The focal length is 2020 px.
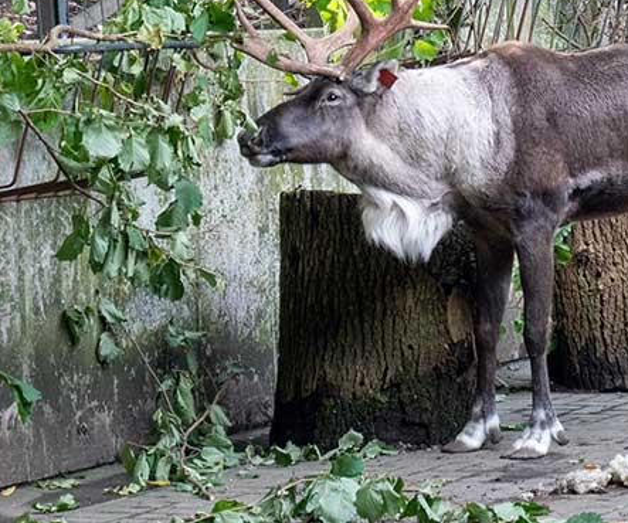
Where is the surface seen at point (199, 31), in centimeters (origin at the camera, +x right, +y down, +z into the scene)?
(-48, -95, 837)

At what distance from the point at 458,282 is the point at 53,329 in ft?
6.02

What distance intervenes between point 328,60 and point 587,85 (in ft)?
4.15

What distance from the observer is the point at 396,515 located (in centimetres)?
756

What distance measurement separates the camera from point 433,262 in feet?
29.9

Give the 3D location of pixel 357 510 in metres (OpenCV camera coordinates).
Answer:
(0.16, 0.91, 7.37)

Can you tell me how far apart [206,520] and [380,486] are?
0.65m

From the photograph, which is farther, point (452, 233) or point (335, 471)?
point (452, 233)

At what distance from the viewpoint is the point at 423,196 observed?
354 inches

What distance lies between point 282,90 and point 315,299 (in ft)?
4.70

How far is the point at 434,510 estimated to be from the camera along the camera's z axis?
7.50 metres

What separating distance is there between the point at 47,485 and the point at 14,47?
2.01m

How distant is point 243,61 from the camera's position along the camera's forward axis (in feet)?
31.0

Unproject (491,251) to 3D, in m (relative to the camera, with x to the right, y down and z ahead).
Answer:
(0.81, -0.05, 9.19)

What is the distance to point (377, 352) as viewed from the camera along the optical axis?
9056mm

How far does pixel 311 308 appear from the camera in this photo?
29.8ft

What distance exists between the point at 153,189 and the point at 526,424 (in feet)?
6.88

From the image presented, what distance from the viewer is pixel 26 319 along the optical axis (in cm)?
865

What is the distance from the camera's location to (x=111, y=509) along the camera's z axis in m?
8.12
